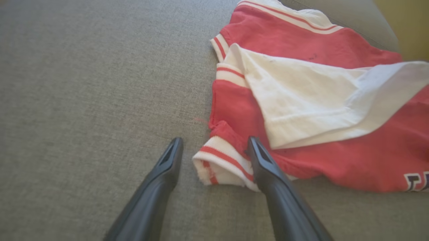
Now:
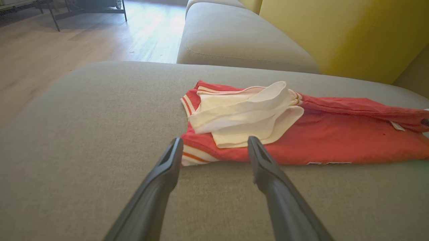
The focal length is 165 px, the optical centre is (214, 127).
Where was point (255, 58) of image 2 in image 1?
[336, 17]
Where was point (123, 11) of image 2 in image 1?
out of view
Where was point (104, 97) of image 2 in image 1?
[133, 12]
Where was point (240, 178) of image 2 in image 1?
[350, 230]
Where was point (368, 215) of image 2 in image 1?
out of view
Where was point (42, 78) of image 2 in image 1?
out of view
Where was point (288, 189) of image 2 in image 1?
on the gripper
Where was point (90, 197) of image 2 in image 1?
[95, 220]
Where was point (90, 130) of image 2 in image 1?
[104, 67]
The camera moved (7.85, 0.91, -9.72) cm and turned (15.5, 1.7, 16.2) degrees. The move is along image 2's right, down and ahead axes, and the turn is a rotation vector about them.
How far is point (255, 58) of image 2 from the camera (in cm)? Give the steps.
Match in image 1: (336, 17)
Lens distortion: too large to triangulate
Depth ≈ 58.2 cm
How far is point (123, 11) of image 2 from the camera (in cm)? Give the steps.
Match in image 1: out of view, so can't triangulate
Depth ≈ 188.3 cm
